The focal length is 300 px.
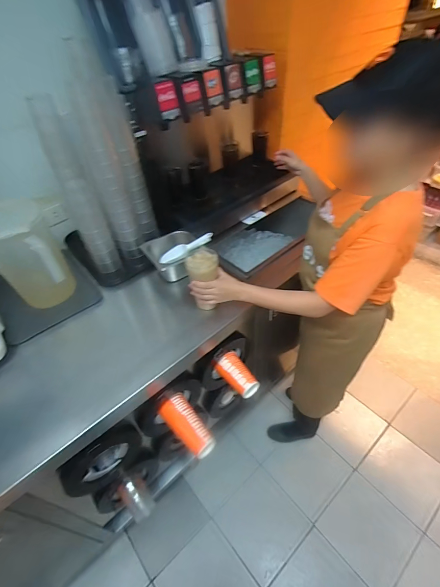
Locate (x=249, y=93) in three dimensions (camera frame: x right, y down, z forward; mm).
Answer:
(99, -676, 1012)

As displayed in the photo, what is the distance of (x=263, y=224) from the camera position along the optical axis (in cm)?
137.4

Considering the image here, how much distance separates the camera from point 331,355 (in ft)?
3.285

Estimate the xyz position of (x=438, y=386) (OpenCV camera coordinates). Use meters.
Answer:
(1.216, 0.518, 1.667)

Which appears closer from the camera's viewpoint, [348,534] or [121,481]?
[121,481]

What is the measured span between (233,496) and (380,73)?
4.875ft

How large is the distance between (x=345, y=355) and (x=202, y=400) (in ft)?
1.667

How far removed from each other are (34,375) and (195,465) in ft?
2.625

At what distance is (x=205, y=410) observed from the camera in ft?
3.437

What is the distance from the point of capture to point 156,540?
118.2cm

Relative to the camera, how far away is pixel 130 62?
0.899 meters

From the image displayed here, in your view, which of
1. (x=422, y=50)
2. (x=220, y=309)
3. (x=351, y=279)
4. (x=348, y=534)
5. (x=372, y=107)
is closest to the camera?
(x=422, y=50)

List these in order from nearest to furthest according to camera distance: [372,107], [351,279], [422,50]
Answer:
[422,50]
[372,107]
[351,279]

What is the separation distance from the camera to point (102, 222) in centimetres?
90.0

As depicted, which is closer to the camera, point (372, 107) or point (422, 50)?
point (422, 50)

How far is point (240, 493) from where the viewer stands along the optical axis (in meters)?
1.286

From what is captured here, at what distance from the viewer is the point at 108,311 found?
1015mm

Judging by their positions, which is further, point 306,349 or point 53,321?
point 306,349

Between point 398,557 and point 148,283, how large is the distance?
4.534ft

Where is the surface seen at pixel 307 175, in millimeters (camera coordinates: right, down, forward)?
(311, -421, 1073)

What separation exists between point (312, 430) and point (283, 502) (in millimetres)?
315

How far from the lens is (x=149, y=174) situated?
3.235 feet

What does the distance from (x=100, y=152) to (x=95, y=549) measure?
1.366 m
